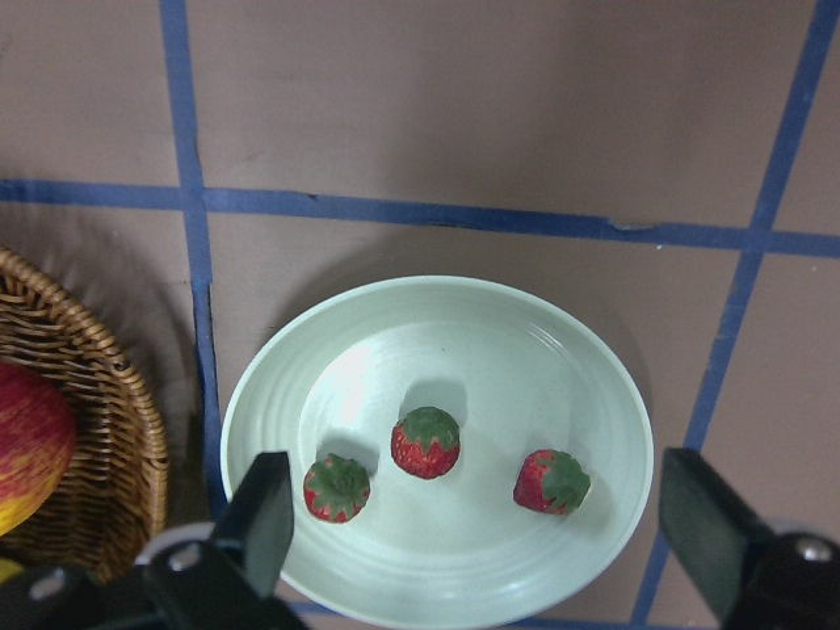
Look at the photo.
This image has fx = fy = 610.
[request] In terms of width, is the strawberry located at (424,439) larger than 0.6 inches?
[reply] yes
[request] Vertical direction only, in the image: which way is the strawberry located at (424,439) from the plate located at (441,551), up or down?
[reply] up
